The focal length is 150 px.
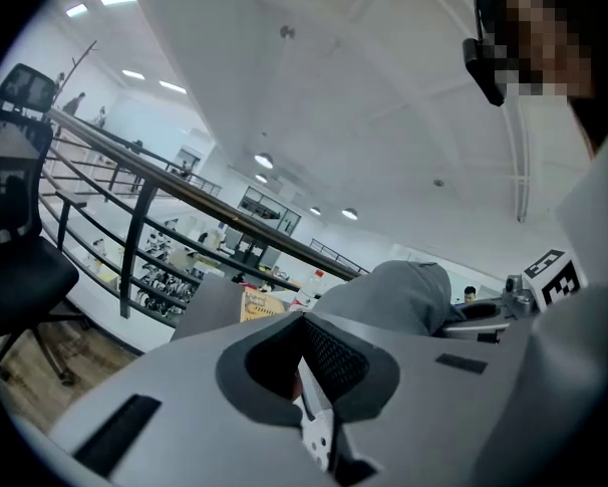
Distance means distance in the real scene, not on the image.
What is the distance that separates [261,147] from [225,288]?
572.2 centimetres

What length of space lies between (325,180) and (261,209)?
313.0 centimetres

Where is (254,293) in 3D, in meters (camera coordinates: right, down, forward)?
(-0.187, 0.191, 0.543)

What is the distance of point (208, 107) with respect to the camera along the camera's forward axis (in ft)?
6.46

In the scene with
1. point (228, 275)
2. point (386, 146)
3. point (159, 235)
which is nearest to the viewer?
point (386, 146)

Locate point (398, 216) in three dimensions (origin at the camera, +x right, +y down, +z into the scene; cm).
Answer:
(311.4, -87.1, 448.6)

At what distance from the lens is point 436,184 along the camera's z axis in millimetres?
1955

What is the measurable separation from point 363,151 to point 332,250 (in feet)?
14.34

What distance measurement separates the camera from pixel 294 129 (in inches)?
134.38

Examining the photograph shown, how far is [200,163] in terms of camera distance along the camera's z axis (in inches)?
152.21

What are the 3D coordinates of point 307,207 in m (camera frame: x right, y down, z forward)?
(0.165, -1.667, 6.848)

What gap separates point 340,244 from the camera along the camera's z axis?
6.59 m

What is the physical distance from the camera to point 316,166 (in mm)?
4722

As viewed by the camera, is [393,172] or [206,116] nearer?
[206,116]

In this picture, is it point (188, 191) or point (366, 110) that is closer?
point (188, 191)

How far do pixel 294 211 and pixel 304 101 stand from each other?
4.88 metres

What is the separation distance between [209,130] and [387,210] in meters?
5.74

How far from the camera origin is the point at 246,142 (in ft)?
15.09

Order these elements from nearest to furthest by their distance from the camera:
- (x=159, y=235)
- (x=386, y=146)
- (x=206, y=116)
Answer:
1. (x=206, y=116)
2. (x=386, y=146)
3. (x=159, y=235)

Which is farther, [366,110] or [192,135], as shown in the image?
[192,135]

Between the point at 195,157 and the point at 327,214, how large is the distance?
5.78 m

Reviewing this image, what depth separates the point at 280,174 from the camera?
20.126 feet

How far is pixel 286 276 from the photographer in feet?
26.88
